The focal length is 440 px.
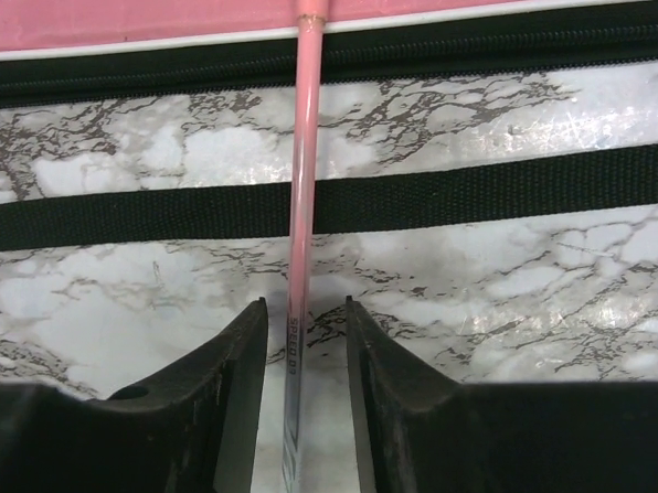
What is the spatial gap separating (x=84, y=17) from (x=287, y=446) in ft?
0.524

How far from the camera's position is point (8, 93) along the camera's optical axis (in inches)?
5.76

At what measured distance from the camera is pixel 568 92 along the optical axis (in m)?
0.135

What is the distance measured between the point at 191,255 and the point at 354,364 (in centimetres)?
7.7

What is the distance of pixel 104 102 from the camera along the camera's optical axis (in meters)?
0.152

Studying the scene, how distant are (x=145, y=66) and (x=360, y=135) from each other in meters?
0.073

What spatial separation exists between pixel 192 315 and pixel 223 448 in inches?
3.33

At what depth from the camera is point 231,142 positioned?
0.149m

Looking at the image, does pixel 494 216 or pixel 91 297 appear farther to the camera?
pixel 91 297

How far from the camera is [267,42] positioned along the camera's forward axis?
132 millimetres

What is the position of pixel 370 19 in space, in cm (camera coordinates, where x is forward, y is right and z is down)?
(12.7, 1.2, -6.6)

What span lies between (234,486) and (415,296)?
85 millimetres

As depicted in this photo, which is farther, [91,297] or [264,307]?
[91,297]

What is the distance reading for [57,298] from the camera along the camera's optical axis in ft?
0.542

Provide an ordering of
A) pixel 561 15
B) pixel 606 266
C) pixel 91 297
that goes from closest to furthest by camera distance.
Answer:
pixel 561 15 → pixel 606 266 → pixel 91 297

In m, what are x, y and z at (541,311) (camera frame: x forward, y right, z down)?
(0.147, 0.072, 0.022)

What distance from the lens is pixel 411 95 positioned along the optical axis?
140 mm

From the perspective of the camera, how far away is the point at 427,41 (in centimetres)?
12.7

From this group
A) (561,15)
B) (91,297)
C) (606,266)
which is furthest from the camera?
(91,297)

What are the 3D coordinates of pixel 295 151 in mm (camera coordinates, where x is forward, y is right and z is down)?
(138, -11, -30)

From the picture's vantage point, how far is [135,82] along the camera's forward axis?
0.142 metres
